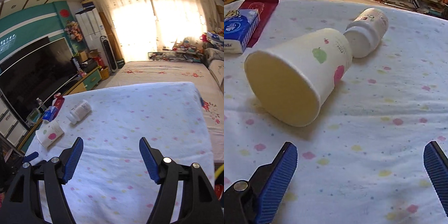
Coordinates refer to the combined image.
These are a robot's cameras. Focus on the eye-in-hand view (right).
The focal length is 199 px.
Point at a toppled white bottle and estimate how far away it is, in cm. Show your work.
Position in the image: (367, 31)
Edges: (354, 19), (378, 45)
Span in pixels = √((378 - 354)² + (45 - 19)²) = 35 px
Actual span ≈ 4.4 cm
Depth = focal length × actual span / span in pixels = 199 × 4.4 / 35 = 25.0 cm
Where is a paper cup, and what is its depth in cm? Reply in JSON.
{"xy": [298, 76], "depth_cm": 12.9}
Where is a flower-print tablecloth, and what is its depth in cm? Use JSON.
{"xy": [392, 108], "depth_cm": 20.3}
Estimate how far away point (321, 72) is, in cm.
14.8
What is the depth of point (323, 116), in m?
0.18
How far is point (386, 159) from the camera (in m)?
0.16
